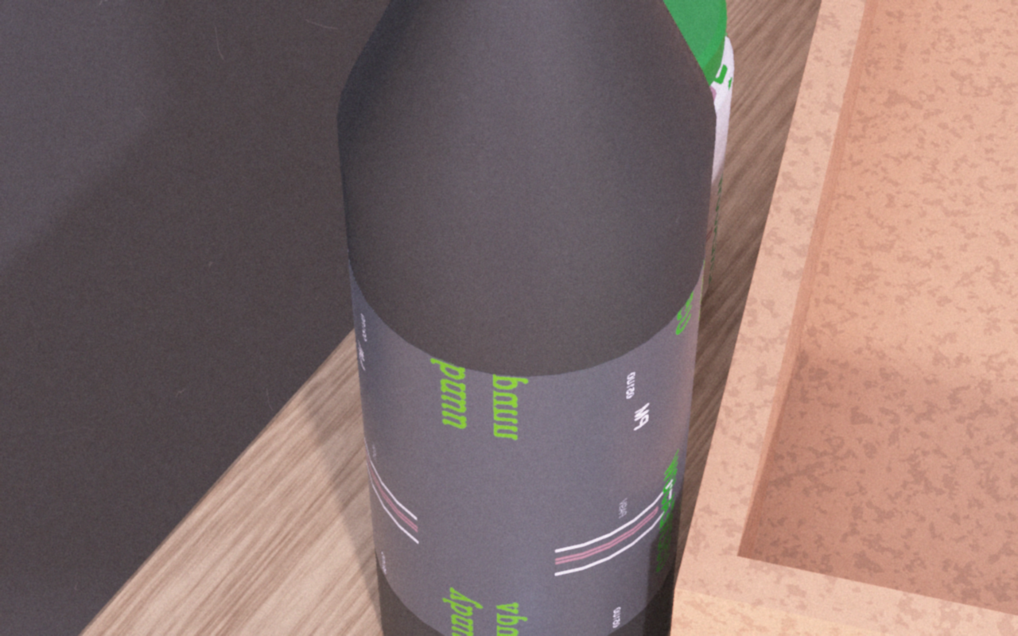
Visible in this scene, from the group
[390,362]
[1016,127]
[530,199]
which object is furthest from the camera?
[1016,127]

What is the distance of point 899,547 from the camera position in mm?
618

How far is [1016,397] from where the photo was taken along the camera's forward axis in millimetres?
649

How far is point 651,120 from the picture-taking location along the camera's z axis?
0.44 metres

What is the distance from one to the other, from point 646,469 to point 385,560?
0.266ft

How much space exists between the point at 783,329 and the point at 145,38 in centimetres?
37.5

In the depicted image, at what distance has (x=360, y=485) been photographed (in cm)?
63.8

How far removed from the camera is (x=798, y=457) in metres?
0.64

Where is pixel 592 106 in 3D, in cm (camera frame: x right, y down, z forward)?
(1.5, -3.9, 43.2)

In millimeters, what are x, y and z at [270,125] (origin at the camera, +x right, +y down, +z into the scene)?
(-100, -81, 981)

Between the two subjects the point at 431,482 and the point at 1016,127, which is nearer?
the point at 431,482

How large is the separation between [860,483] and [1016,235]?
0.338 feet

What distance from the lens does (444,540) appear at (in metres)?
0.53

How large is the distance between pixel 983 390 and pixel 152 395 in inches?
17.68

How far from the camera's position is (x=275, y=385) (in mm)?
1098

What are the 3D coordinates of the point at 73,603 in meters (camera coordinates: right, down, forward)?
(-0.190, 0.124, 1.021)

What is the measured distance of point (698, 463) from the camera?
2.106ft

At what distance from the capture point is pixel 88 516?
997mm

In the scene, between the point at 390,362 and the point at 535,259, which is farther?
the point at 390,362

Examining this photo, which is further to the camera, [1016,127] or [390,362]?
[1016,127]

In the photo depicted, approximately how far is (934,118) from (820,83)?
102 mm

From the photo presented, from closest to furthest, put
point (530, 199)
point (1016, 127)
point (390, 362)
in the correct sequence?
point (530, 199) → point (390, 362) → point (1016, 127)

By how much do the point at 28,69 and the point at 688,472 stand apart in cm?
30.6
